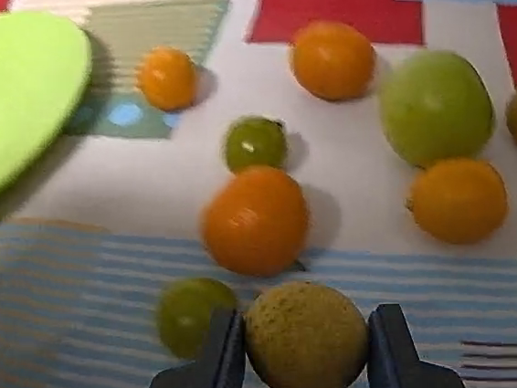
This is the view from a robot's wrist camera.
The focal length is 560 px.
To pick up the orange fruit near <253, 224>, how wide is it across? A rough figure will do. Tell me briefly. Measured across, the orange fruit near <253, 224> comes to 4 cm.
I'm trying to tell which is farther from the camera, the small rough-skinned yellowish fruit near <304, 330> or the orange fruit near <253, 224>. Use a full sentence. Between the small rough-skinned yellowish fruit near <304, 330> and the orange fruit near <253, 224>, the object deeper in the scene is the orange fruit.
Estimate the distance that separates the orange fruit near <253, 224> and the small rough-skinned yellowish fruit near <304, 330>. A rough figure will do. Use a full sentence. A straight line from the orange fruit near <253, 224> to the small rough-skinned yellowish fruit near <304, 330> would be 8 cm long.
